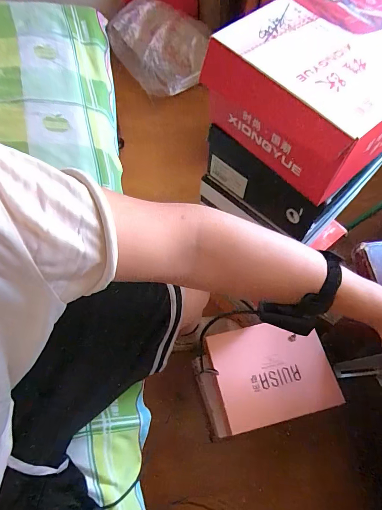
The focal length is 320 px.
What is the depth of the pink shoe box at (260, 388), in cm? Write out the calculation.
Endpoints: (200, 391), (325, 356)
True size: about 35.1 cm
Apparent size = sqrt((325 - 200)^2 + (391 - 356)^2) = 130 px
Depth = focal length * true size / apparent size = 320 * 35.1 / 130 = 86.4 cm
